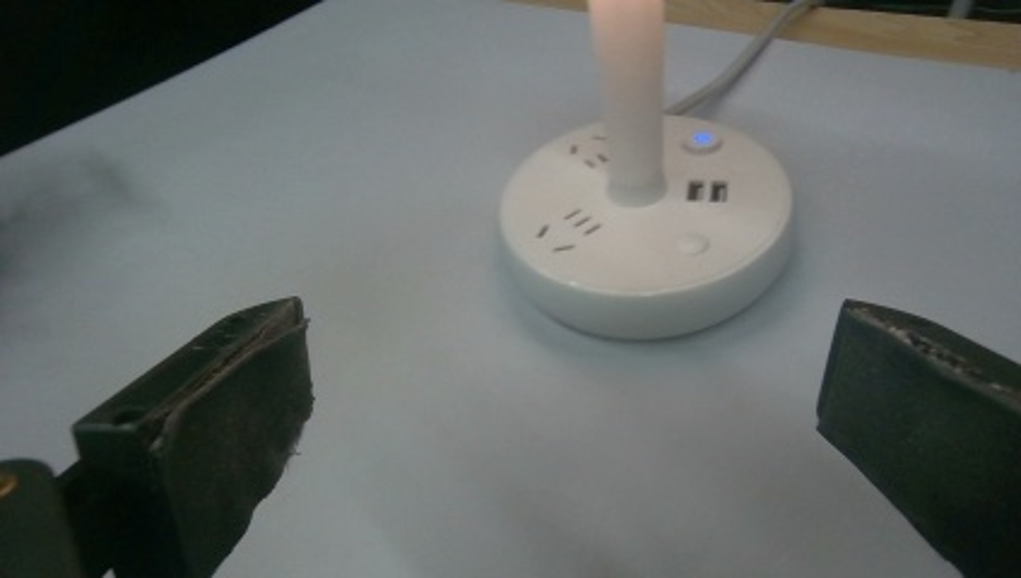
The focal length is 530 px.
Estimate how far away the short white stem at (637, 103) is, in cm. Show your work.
Real size ≈ 2.0 cm
Endpoints: (603, 103), (661, 103)
Size in pixels = 661 − 603 = 58 px
Depth = focal length × real size ÷ size in pixels = 530 × 2.0 ÷ 58 = 18.3 cm
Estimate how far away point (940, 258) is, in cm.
19.8
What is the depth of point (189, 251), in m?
0.301
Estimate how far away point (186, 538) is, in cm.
6.1
